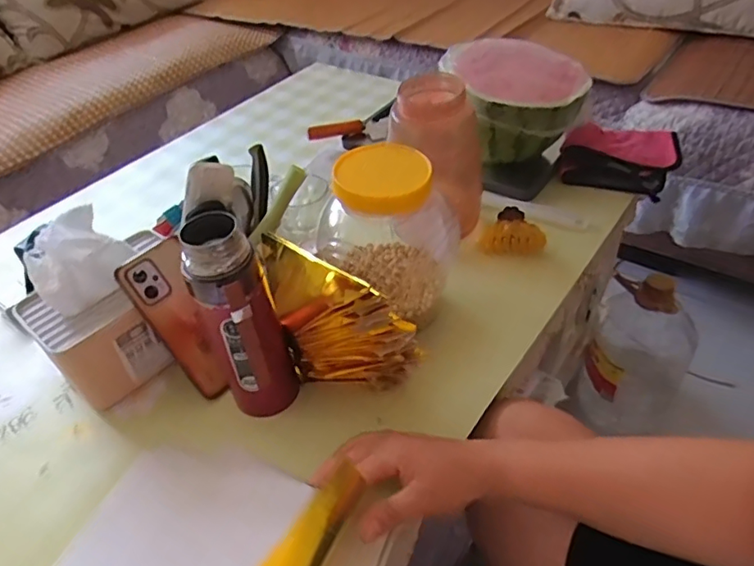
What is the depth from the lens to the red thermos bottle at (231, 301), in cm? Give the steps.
Edge pixels: (199, 213), (278, 413)
Real span parallel to the image plane ≈ 19.7 cm
Span in pixels = √((278 - 199)² + (413 - 213)²) = 215 px
Focal length ≈ 550 px
Depth = focal length × real span / span in pixels = 550 × 19.7 / 215 = 50.4 cm
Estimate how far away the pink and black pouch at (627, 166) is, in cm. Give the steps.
Edge pixels: (564, 142), (680, 165)
Real span parallel to the image plane ≈ 18.6 cm
Span in pixels = √((680 - 564)² + (165 - 142)²) = 118 px
Depth = focal length × real span / span in pixels = 550 × 18.6 / 118 = 86.7 cm
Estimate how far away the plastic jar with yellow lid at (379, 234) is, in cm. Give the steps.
Edge pixels: (417, 150), (372, 287)
Real span parallel to the image plane ≈ 15.5 cm
Span in pixels = √((417 - 372)² + (287 - 150)²) = 144 px
Depth = focal length × real span / span in pixels = 550 × 15.5 / 144 = 59.2 cm
